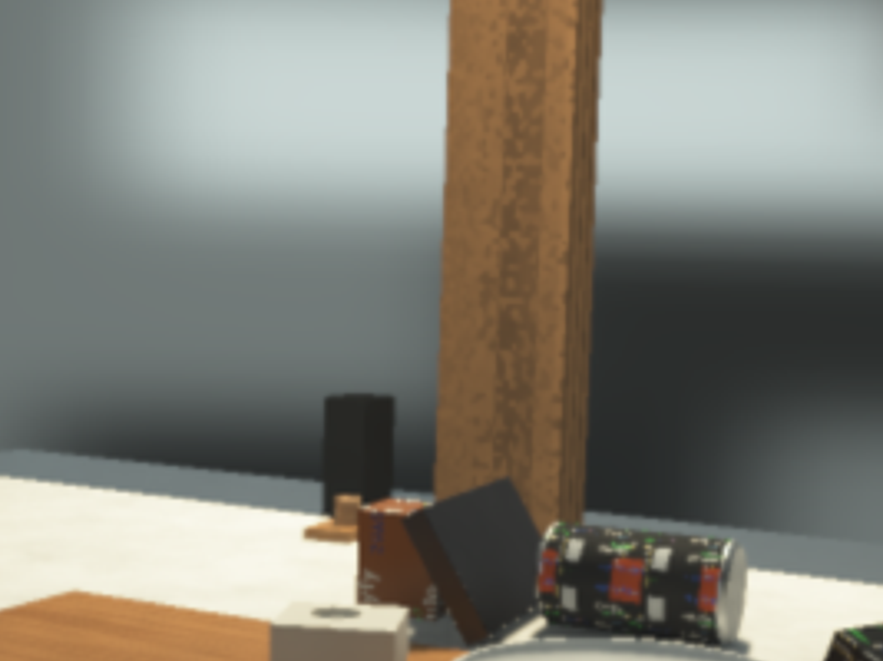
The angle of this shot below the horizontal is 2 degrees.
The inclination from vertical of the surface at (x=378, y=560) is 0 degrees.
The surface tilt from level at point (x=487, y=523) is 58 degrees.
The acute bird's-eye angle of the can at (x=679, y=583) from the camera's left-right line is 23 degrees.
